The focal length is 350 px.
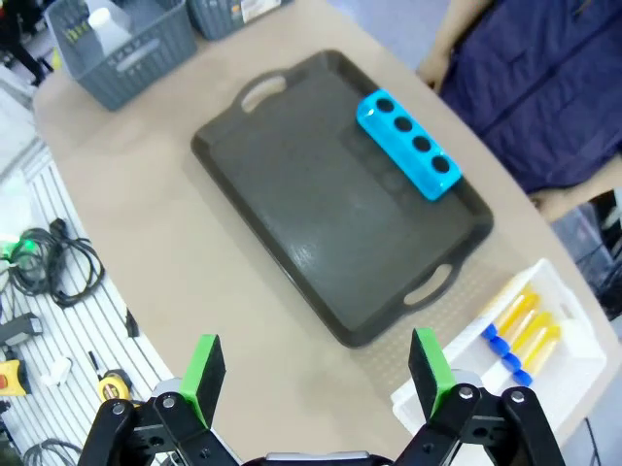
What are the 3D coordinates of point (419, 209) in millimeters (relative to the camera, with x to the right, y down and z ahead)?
(156, -44, 493)

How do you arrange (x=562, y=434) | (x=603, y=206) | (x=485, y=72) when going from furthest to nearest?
(x=603, y=206) → (x=485, y=72) → (x=562, y=434)

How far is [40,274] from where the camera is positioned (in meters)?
0.60

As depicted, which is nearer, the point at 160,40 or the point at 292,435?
the point at 292,435

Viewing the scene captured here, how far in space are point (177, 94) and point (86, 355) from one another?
0.54 metres

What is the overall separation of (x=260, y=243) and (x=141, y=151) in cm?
25.9

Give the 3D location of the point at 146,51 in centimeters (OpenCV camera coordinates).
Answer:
(-26.8, -30.4, 46.9)

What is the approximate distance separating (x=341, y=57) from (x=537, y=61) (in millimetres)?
322

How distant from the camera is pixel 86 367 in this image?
1.894ft

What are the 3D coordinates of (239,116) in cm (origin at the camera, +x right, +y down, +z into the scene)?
(-11.2, -19.2, 51.7)

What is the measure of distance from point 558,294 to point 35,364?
1.00 metres

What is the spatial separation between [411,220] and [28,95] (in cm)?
227.5

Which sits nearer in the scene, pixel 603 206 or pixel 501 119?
pixel 501 119

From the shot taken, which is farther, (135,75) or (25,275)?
(25,275)

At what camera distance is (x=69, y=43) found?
0.53 m

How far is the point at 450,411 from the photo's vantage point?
0.09 metres

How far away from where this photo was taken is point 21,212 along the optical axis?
24.46 inches

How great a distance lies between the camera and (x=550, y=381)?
435 mm

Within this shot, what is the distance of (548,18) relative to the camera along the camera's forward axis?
36.2cm

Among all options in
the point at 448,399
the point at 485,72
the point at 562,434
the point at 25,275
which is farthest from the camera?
the point at 25,275

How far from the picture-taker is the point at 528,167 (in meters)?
0.56

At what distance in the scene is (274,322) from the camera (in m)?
0.47

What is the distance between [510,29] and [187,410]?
62.6 centimetres
